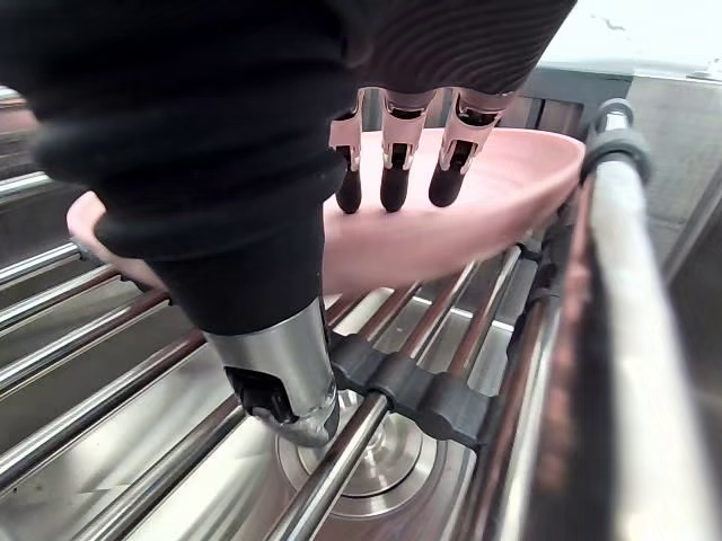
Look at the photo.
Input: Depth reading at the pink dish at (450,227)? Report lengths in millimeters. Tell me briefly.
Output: The z-distance from the camera to the pink dish at (450,227) is 118 millimeters.
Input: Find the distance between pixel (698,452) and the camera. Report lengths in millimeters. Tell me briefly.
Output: Looking through the camera, pixel (698,452) is about 65 millimeters away.
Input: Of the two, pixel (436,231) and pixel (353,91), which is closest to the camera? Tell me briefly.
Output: Comparing pixel (436,231) with pixel (353,91), the nearer to the camera is pixel (353,91).
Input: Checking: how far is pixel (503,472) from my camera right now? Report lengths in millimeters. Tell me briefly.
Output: From the lens, pixel (503,472) is about 61 millimeters away.
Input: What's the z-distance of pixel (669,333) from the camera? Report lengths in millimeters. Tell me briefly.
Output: Seen from the camera, pixel (669,333) lies at a depth of 63 millimeters.
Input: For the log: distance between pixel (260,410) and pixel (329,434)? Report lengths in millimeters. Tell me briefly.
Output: The segment joining pixel (260,410) and pixel (329,434) has a length of 25 millimeters.
